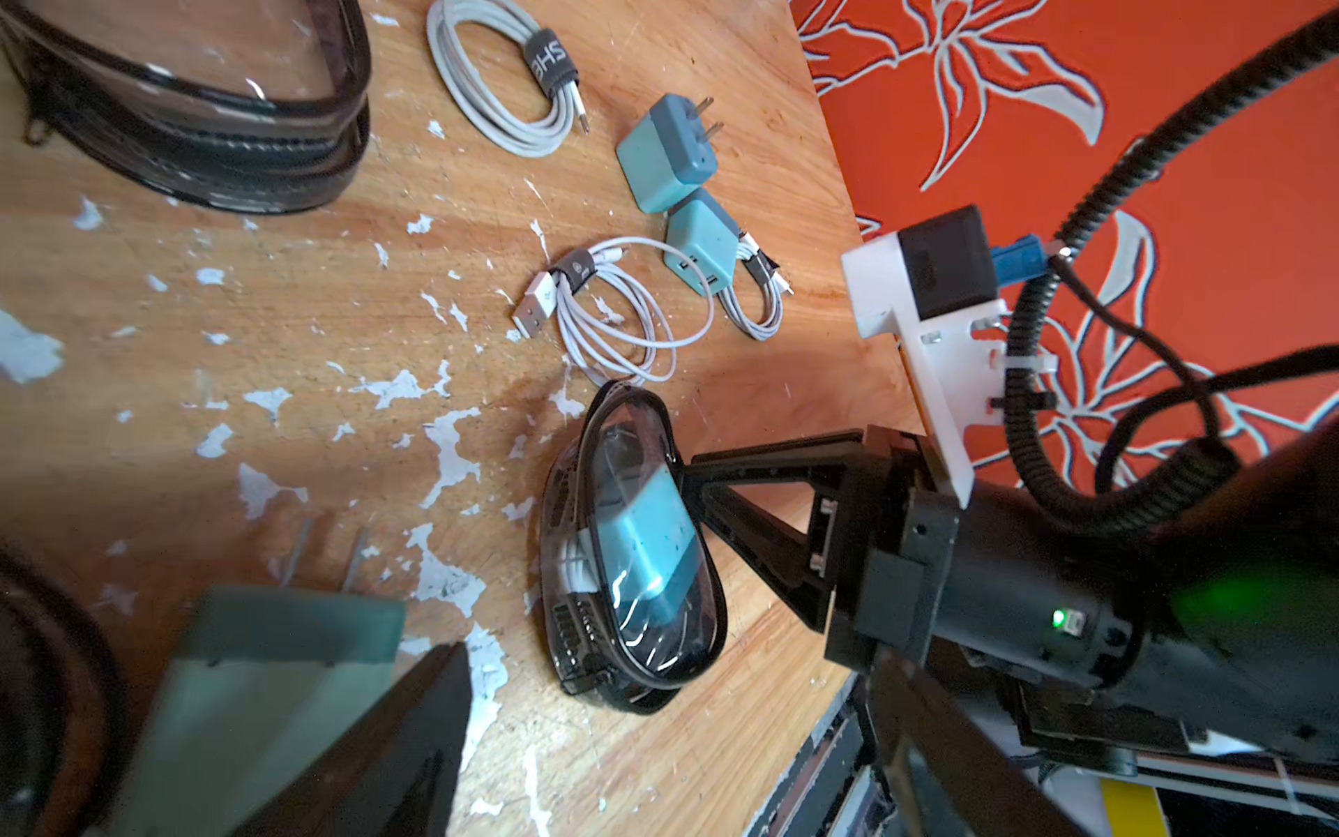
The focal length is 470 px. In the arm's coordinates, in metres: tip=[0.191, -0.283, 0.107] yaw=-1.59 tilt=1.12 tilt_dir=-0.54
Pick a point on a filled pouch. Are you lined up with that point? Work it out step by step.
Filled pouch: at (630, 559)
Where the gripper would land if lowered vertically: (480, 657)
Error right in the image ≈ 0.026 m
Error up in the image ≈ 0.028 m
Image right, in the arm's axes = (cos(yaw), sin(yaw)) = (cos(-1.59), sin(-1.59)) = (-0.019, -1.000)
Image up, in the arm's axes = (-sin(yaw), cos(yaw)) = (1.000, -0.019)
Move = error right × image right + error up × image up = 0.026 × (-0.019, -1.000) + 0.028 × (1.000, -0.019) = (0.028, -0.027) m
Goal = tip + move = (0.191, -0.283) + (0.028, -0.027) = (0.219, -0.310) m
Length of the move = √(0.028² + (-0.027)²) = 0.039 m
Lined up (within 0.02 m)? 0.039 ≥ 0.02, so no
